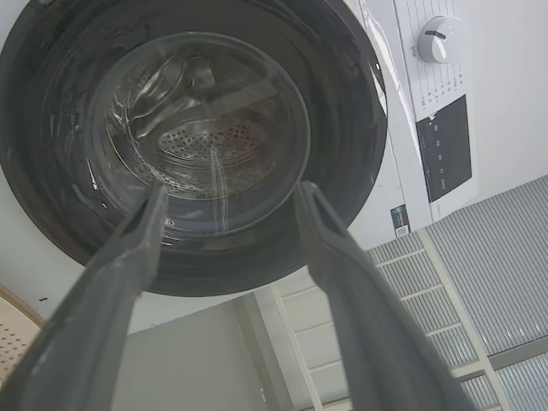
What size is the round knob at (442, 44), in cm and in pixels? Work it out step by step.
Real span ≈ 5.6 cm
Endpoints: (442, 16), (442, 63)
Span in the image = 63 − 16 = 47 px
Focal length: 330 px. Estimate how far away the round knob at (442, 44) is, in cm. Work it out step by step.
Depth = focal length × real span ÷ span in the image = 330 × 5.6 ÷ 47 = 39.3 cm
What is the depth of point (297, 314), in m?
2.130
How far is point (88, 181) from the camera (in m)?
0.464
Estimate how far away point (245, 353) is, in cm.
164.7
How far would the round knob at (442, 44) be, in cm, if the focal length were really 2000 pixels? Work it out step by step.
Depth = focal length × real span ÷ span in the image = 2000 × 5.6 ÷ 47 = 238.3 cm
